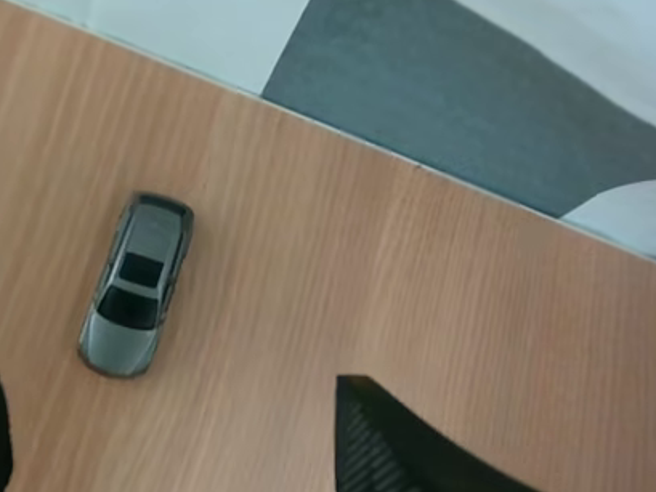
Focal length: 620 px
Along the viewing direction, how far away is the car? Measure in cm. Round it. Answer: 21 cm.
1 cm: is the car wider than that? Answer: Yes.
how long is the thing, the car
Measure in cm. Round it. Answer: 6 cm.
